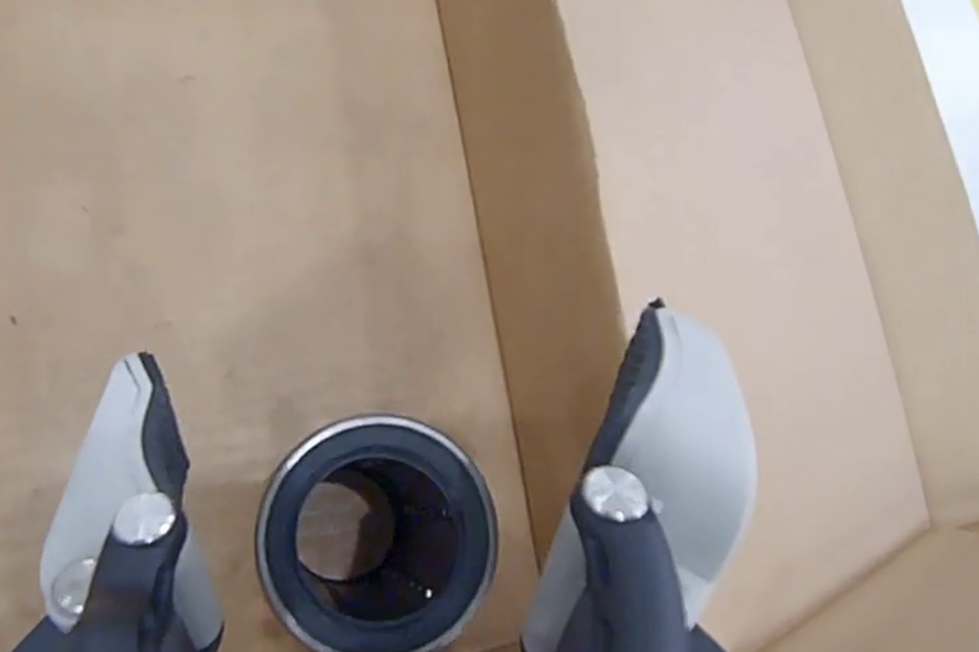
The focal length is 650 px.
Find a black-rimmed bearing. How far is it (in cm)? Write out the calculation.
Position in the image: (436, 588)
Edges: (256, 540), (496, 540)
Apparent span = 496 - 256 = 240 px
Real span ≈ 5.1 cm
Depth = focal length × real span / apparent span = 650 × 5.1 / 240 = 13.8 cm
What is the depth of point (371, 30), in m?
0.235
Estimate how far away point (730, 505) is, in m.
0.090
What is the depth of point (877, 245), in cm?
29.5
